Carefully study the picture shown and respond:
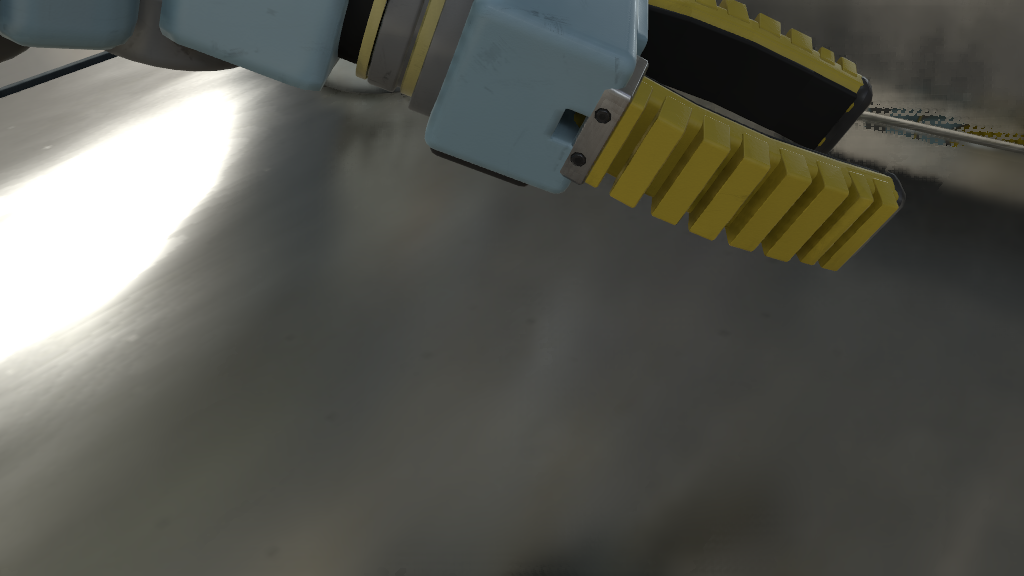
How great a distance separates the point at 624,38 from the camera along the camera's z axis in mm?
229

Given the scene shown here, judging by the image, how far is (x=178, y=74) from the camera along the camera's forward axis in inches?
28.48

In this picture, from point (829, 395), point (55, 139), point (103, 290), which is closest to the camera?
point (829, 395)

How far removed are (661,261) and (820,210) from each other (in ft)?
0.66

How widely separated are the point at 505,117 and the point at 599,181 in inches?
1.33

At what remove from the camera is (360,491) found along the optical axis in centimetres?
33.5

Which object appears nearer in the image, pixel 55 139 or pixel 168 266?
pixel 168 266

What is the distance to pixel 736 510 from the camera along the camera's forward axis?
315 mm

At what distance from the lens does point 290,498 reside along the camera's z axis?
33.5cm

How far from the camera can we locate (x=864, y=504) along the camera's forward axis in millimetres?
313

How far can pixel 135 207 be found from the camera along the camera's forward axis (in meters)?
0.54

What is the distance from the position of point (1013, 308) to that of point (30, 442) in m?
0.45

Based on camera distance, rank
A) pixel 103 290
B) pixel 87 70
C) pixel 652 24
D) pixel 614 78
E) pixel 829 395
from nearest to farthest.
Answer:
1. pixel 614 78
2. pixel 652 24
3. pixel 829 395
4. pixel 103 290
5. pixel 87 70

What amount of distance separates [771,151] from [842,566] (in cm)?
14.8

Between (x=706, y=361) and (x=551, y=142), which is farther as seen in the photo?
(x=706, y=361)

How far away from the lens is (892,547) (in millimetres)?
297

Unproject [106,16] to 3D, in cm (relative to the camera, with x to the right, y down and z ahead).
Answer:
(-10.3, -6.9, 21.8)

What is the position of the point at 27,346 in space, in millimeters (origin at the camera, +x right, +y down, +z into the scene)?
(-242, 29, 428)

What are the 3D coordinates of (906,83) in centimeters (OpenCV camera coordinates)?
(24.8, -12.8, 53.8)

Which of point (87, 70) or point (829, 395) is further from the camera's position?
point (87, 70)

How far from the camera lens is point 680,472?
331 millimetres

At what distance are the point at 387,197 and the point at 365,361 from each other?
6.08 inches

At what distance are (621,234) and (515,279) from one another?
69 millimetres
